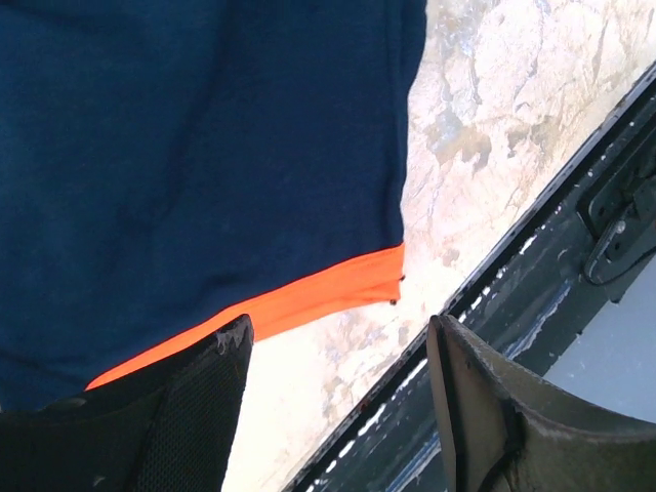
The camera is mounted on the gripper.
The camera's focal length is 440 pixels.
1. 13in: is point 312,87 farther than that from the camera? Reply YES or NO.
NO
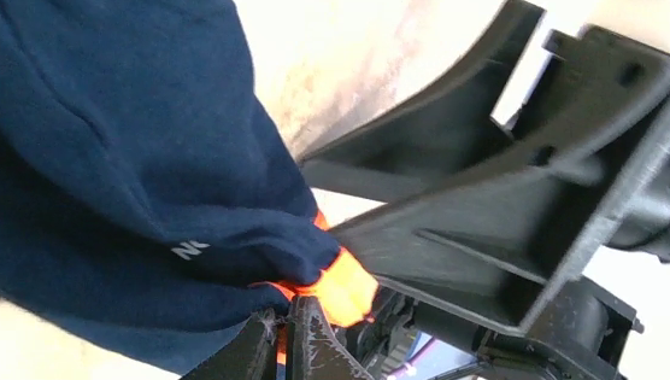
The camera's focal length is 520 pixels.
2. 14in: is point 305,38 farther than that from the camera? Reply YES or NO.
NO
